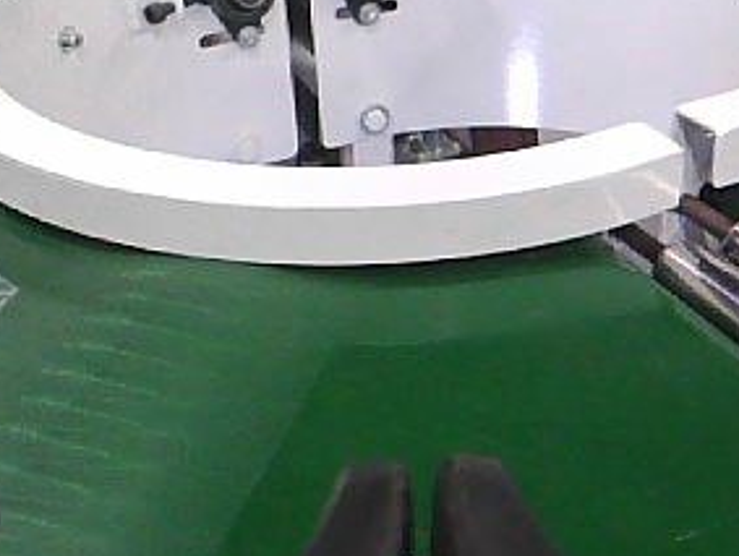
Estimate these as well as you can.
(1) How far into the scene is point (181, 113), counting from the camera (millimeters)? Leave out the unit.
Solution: 1049
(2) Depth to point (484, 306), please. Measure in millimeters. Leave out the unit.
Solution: 577
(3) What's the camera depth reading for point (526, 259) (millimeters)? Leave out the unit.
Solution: 610
